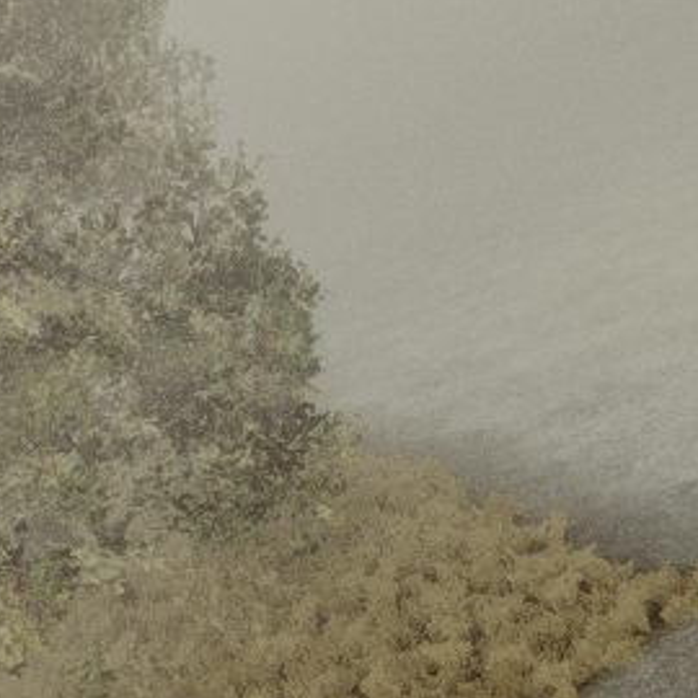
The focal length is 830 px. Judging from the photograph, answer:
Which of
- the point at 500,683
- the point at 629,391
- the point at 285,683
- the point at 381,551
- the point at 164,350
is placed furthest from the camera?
the point at 629,391

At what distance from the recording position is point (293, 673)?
11744 millimetres

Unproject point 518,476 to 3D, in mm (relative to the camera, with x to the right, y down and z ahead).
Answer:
(2902, 2415, 15536)

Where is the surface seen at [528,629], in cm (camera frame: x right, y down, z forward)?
(214, 355, 1051)

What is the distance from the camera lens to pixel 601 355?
1982 cm

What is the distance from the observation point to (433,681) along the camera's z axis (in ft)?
34.6

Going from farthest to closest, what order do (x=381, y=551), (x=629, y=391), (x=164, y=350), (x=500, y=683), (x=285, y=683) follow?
(x=629, y=391) > (x=381, y=551) > (x=164, y=350) > (x=285, y=683) > (x=500, y=683)

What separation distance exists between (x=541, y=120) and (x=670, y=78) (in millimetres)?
9469

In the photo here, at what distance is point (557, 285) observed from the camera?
26.0m

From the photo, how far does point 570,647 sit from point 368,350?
648 inches

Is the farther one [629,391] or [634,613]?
[629,391]

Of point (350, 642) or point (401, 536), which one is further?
point (401, 536)

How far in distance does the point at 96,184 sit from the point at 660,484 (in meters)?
10.2

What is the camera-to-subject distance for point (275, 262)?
41.6 ft

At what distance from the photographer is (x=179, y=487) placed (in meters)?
13.3

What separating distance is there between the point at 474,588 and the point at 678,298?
1167 cm

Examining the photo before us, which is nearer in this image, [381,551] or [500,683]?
[500,683]

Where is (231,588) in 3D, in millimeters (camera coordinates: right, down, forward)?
(-2245, 4490, 14826)

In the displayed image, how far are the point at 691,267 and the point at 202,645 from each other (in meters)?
16.6
